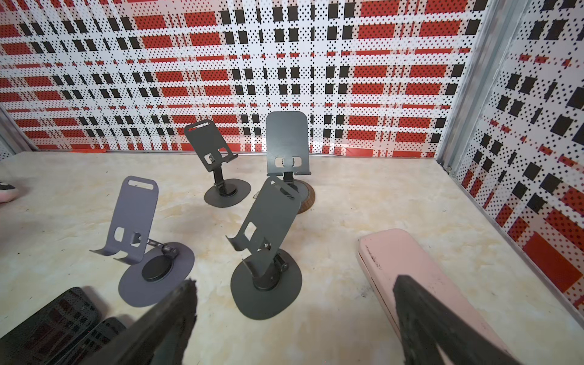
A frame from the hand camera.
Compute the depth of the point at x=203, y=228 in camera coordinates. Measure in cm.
32.3 cm.

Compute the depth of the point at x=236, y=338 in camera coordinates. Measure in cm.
20.3 cm.

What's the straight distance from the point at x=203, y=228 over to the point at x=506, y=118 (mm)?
549 mm.

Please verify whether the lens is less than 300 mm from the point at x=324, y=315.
Yep.

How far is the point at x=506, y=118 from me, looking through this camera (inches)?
14.2 in.

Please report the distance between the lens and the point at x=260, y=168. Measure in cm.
46.1 cm.

